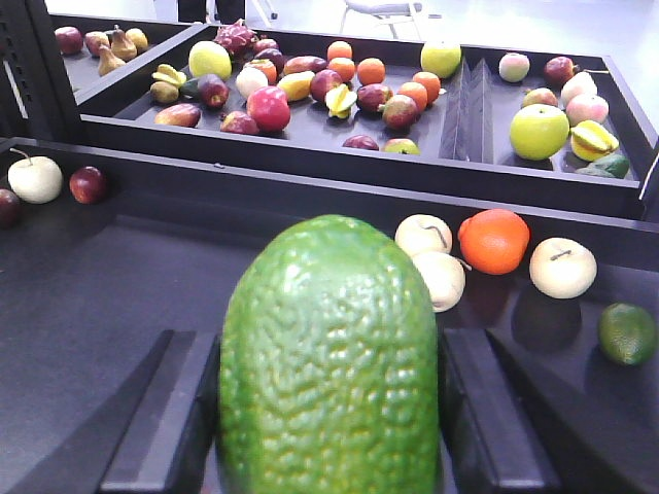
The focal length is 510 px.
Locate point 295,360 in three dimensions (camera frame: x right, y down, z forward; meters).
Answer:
(-0.007, 0.027, 0.103)

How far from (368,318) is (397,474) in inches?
1.21

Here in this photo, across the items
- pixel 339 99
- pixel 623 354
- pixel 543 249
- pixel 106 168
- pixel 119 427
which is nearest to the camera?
pixel 119 427

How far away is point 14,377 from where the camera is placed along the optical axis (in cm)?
61.2

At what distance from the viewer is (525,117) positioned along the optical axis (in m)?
1.02

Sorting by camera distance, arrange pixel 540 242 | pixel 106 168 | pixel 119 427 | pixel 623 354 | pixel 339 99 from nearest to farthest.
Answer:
pixel 119 427 < pixel 623 354 < pixel 540 242 < pixel 106 168 < pixel 339 99

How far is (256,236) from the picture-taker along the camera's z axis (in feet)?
2.79

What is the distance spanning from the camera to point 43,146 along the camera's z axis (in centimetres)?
94.6

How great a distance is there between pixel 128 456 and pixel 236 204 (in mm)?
850

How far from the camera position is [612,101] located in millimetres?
1210

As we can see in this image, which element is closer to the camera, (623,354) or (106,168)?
(623,354)

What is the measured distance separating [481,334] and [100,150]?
0.95 metres

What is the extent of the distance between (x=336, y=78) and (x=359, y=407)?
1.22 metres

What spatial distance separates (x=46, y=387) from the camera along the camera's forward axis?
60.0 centimetres

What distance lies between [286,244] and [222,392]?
0.120 feet

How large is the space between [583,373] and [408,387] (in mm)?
614

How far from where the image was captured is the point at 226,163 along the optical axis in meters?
1.00

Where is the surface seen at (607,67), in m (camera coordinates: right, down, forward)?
(0.726, -0.424, 1.328)

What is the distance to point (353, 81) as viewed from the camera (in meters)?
1.42

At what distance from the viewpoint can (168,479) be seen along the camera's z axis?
0.243 ft

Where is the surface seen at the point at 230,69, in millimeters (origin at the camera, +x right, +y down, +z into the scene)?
(-259, -426, 1346)

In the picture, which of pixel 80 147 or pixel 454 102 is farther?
pixel 454 102

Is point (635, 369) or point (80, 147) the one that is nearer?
point (635, 369)
